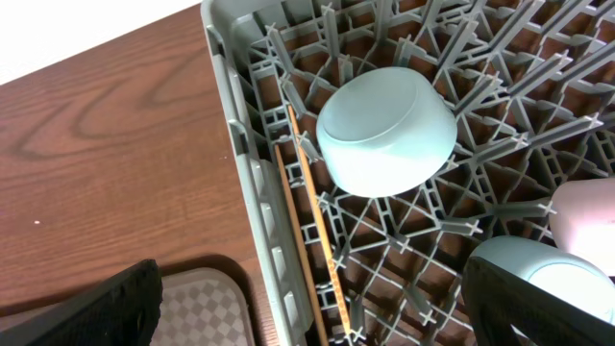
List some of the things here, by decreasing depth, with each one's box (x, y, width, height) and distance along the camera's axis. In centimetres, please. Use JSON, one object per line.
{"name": "gray textured mat", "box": [151, 269, 104, 77], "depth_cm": 34.7}
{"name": "wooden chopstick", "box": [275, 145, 54, 201], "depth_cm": 31.8}
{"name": "gray plastic dish rack", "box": [202, 0, 413, 345], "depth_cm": 29.7}
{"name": "light blue cup", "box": [316, 67, 140, 130], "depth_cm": 22.6}
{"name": "pink cup", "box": [550, 178, 65, 98], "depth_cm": 22.0}
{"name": "light blue cup", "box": [471, 236, 144, 88], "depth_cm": 18.5}

